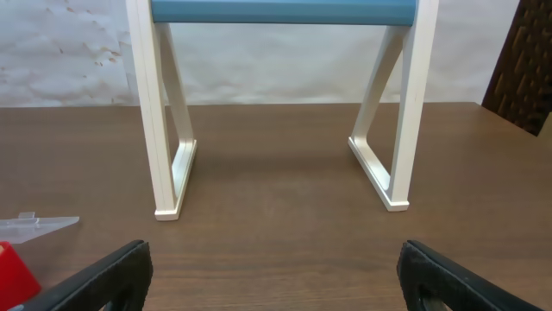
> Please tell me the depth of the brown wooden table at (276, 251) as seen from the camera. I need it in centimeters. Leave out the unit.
30.5
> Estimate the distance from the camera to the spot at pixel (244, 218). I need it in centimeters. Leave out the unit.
34.4
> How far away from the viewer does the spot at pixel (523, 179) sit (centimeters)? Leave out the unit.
41.9
